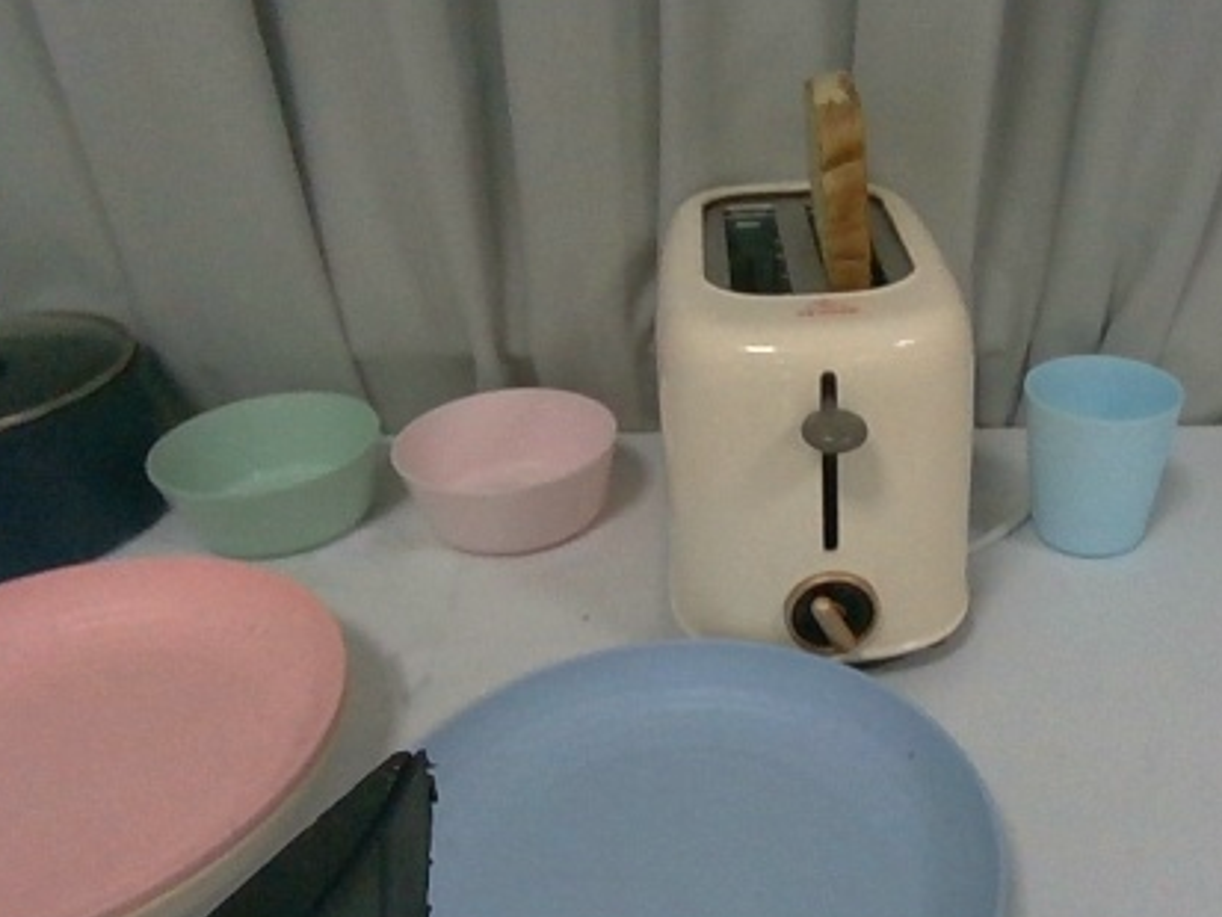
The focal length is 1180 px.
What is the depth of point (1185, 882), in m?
0.42
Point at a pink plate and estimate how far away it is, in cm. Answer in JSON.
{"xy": [60, 755], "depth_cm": 47.8}
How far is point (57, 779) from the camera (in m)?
0.47
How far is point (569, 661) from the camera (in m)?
0.49
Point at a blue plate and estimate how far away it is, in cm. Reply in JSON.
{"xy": [717, 859], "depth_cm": 42.6}
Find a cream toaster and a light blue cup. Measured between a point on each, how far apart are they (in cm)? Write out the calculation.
Cream toaster: at (815, 400), depth ≈ 44.4 cm
Light blue cup: at (1116, 468), depth ≈ 56.4 cm
Offset in the image plane ≈ 15.1 cm
Depth offset = 56.4 − 44.4 = 12.0 cm
Straight-line distance = √(offset in the image plane² + depth offset²) = √(15.1² + 12.0²) = 19.3 cm
